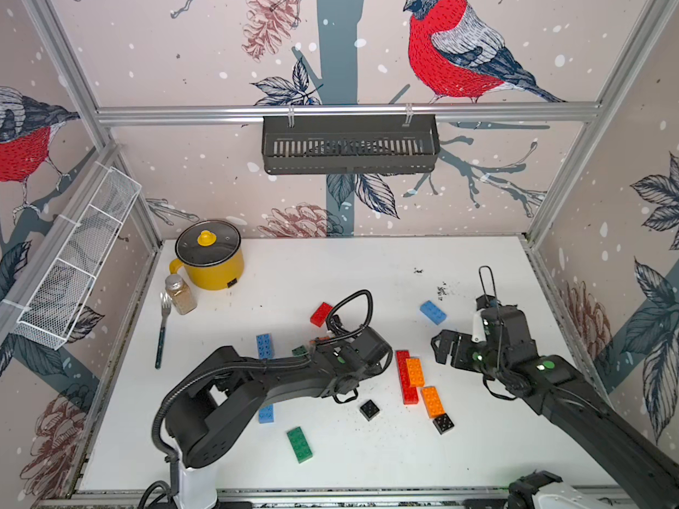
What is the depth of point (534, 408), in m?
0.581
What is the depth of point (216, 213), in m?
1.210
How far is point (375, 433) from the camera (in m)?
0.857
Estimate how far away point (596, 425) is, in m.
0.496
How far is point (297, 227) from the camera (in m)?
1.247
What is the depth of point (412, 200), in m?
1.179
